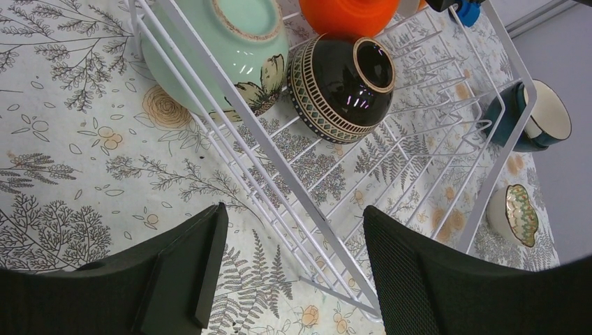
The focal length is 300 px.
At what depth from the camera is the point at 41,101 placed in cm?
20.1

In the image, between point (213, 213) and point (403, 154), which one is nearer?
point (213, 213)

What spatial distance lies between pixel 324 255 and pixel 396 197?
20.5 cm

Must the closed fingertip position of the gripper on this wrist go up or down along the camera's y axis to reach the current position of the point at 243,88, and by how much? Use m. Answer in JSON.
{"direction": "up", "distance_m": 0.079}

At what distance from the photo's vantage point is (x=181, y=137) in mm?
247

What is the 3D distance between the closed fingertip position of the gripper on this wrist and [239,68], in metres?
0.116

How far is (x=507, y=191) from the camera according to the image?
456 mm

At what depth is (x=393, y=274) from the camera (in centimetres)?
10.2

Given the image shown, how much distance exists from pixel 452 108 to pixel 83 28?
0.501 m

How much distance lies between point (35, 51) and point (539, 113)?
625mm

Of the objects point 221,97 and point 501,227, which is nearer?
point 221,97

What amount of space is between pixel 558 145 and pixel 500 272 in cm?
78.3

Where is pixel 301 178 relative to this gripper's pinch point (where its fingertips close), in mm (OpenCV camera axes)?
(6, -11, 152)

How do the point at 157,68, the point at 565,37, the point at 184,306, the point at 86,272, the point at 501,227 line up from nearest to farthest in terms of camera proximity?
the point at 86,272 < the point at 184,306 < the point at 157,68 < the point at 501,227 < the point at 565,37

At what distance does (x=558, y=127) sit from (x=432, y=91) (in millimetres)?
212

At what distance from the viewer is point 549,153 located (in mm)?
653

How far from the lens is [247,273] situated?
25.0cm

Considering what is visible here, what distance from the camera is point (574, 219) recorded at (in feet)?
2.002

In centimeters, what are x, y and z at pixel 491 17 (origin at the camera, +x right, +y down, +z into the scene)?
(26.8, -21.2, 40.9)

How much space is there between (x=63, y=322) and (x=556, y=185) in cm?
82.7

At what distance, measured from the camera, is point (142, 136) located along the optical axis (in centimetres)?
23.1

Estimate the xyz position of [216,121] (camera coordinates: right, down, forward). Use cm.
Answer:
(-7.1, -4.3, 26.4)

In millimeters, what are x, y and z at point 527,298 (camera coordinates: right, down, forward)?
(36, 20, 46)

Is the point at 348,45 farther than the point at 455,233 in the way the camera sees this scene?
No

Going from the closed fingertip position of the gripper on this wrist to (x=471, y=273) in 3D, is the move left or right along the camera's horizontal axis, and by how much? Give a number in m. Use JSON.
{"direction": "right", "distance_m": 0.038}

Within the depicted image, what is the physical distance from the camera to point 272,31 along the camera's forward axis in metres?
0.215

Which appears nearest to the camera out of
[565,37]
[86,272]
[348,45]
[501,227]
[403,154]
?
[86,272]
